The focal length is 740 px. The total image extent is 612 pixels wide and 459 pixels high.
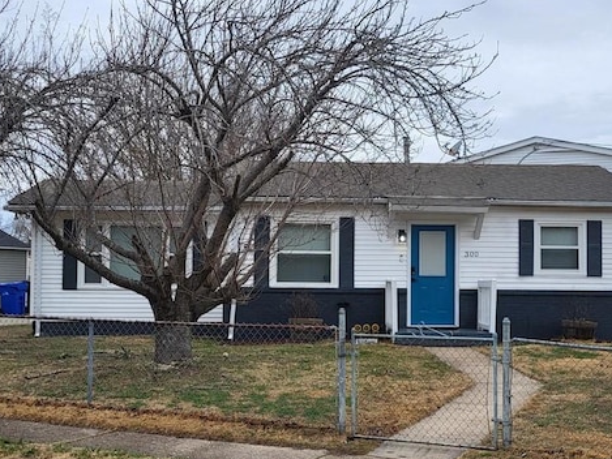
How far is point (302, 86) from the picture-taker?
8208mm

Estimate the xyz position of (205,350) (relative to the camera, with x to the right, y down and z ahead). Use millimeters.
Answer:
(-1808, 2172, 13310)

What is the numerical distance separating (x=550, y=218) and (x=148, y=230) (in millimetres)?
8969

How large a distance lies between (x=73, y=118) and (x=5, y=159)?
1705mm

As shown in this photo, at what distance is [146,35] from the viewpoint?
29.8ft

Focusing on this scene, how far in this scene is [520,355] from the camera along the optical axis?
13011 millimetres

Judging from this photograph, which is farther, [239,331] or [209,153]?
[239,331]

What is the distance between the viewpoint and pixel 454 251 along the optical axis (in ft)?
50.5

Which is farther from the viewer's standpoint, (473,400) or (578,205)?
(578,205)

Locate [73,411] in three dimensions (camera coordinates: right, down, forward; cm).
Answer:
(-255, 200, 810)

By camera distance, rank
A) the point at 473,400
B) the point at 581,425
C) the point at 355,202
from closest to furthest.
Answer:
1. the point at 581,425
2. the point at 473,400
3. the point at 355,202

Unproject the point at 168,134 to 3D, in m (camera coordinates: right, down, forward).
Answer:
(-1.60, -1.11, 8.72)

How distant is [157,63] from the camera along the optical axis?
29.5 feet

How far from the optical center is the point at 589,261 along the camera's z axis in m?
15.5

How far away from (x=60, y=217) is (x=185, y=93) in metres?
6.62

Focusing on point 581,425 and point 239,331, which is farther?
point 239,331

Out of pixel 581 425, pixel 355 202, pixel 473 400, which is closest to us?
pixel 581 425

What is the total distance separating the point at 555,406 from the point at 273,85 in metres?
4.89

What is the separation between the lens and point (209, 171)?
839 centimetres

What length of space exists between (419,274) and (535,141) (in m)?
9.92

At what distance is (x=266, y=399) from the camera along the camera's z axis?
28.8 ft

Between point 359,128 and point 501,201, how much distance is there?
7.71 m

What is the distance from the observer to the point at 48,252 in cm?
1563
